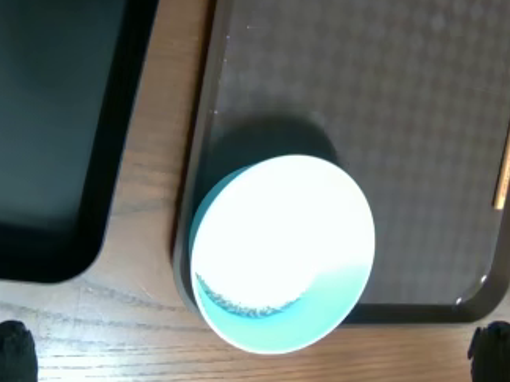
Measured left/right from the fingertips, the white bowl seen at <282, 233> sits 20 millimeters right.
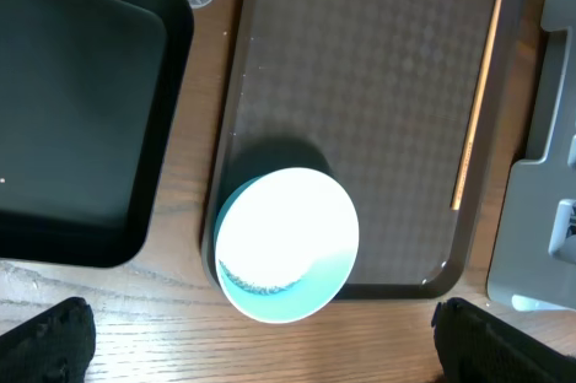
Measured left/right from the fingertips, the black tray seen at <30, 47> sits 149 millimeters left.
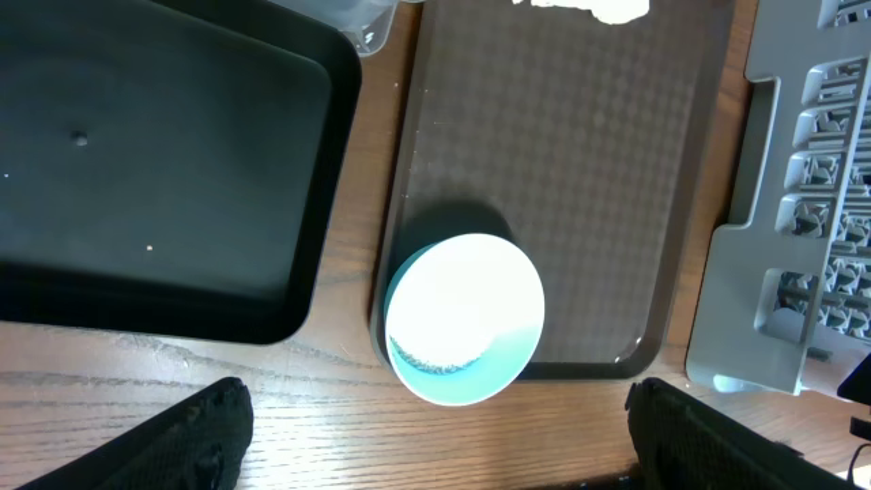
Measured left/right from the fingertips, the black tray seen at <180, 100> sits 149 millimeters left.
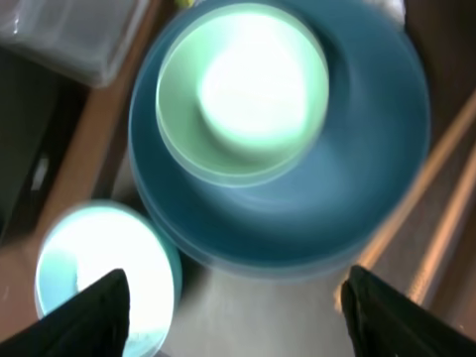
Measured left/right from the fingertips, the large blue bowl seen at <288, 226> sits 43 millimeters right.
